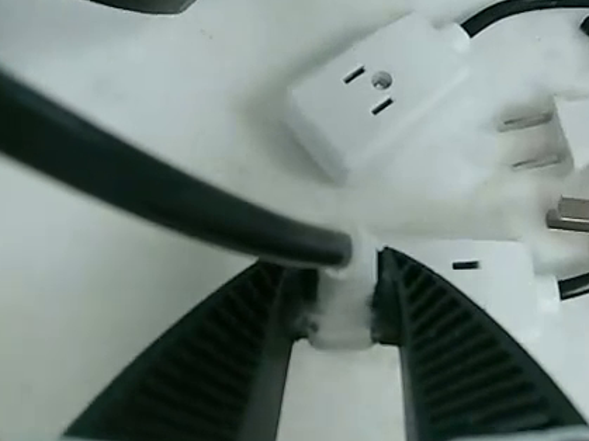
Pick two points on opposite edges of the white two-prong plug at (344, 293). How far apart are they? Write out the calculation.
True span ≈ 1.1 cm
Opposite edges: (316, 292), (372, 295)
Apparent span = √((372 − 316)² + (295 − 292)²) = 56 px
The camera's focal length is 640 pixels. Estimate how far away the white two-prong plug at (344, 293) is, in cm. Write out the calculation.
Distance from the camera = focal length × true span ÷ apparent span = 640 × 1.1 ÷ 56 = 12.6 cm
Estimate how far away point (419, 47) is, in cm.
18.0
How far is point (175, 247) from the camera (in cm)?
18.1
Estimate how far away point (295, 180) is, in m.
0.19
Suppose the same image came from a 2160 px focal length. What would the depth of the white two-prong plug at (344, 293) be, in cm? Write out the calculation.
Distance from the camera = focal length × true span ÷ apparent span = 2160 × 1.1 ÷ 56 = 42.4 cm
